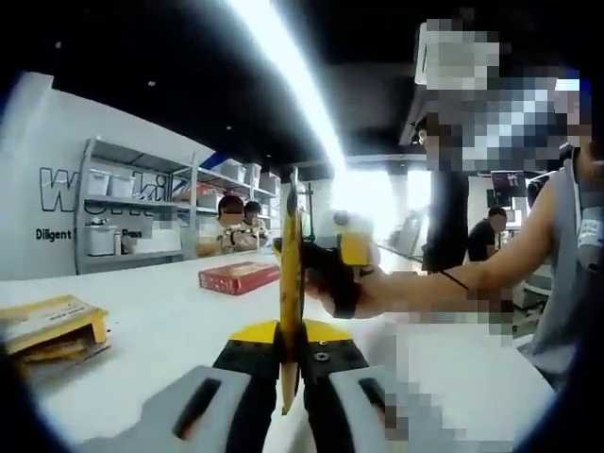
Question: Out of the surface at (232, 217) and the surface at (375, 373), which one is the farther away?
Answer: Probably the surface at (232, 217).

Question: Out of the surface at (263, 85) and the surface at (179, 156), which one is the farther away?
Answer: Probably the surface at (179, 156).

Question: Out of the surface at (363, 132) and the surface at (365, 316), which one is the farther away?
Answer: Probably the surface at (363, 132).

Question: I want to know how far the surface at (133, 205) is from the camera.
Answer: It's roughly 1.69 meters from the lens.

Question: Estimate the real-world distance between the surface at (232, 217) and the surface at (365, 316).
Answer: Approximately 1.41 meters.

